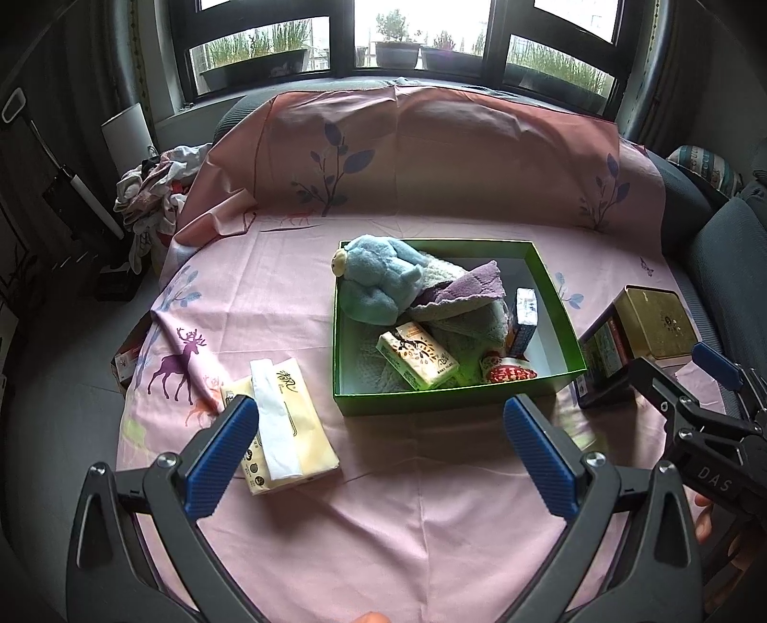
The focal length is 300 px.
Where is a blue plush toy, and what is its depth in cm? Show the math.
Pixel: (382, 271)
Edge pixels: (332, 270), (421, 289)
Size in the image = sqrt((421 - 332)**2 + (289 - 270)**2) = 91 px
Real size ~ 9.9 cm
Distance = focal length * real size / size in the image = 300 * 9.9 / 91 = 32.6 cm
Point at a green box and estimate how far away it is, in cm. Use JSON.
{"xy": [555, 355], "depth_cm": 32.5}
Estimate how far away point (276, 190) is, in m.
0.52
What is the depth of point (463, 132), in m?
0.45
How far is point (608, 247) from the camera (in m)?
0.49
